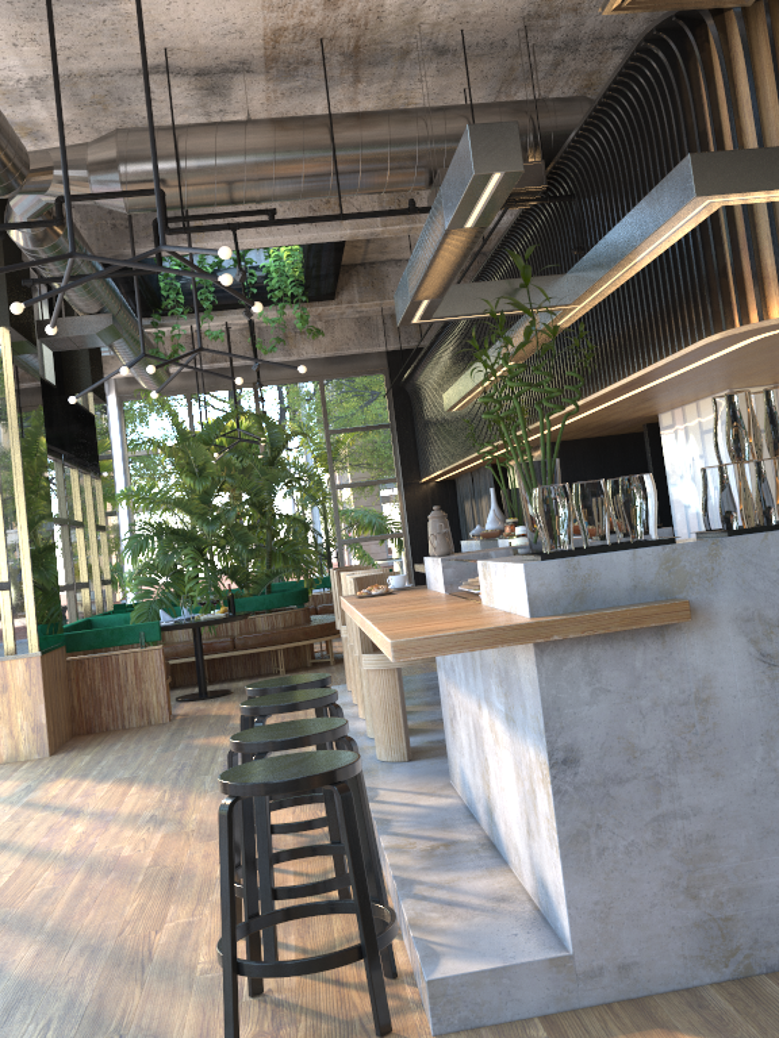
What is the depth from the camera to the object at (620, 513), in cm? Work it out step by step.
Edges: (616, 478), (621, 542)
Real size parallel to the image plane ~ 19.0 cm
Size in pixels = sqrt((621 - 616)**2 + (542 - 478)**2) = 64 px
Focal length ~ 1200 px
Depth = focal length * real size / size in pixels = 1200 * 19.0 / 64 = 356.2 cm
